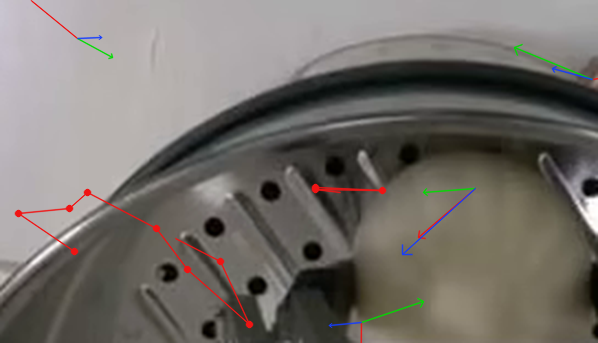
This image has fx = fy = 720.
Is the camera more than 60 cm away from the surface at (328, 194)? nope
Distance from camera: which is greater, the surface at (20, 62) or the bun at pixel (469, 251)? the surface at (20, 62)
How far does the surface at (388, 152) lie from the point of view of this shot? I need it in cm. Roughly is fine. 24 cm
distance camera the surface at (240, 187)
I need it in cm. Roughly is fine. 25 cm
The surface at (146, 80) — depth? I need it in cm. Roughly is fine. 39 cm
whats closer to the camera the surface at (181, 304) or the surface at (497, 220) the surface at (497, 220)
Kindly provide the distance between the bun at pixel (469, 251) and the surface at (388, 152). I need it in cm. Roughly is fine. 4 cm
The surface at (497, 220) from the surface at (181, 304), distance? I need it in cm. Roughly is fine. 11 cm
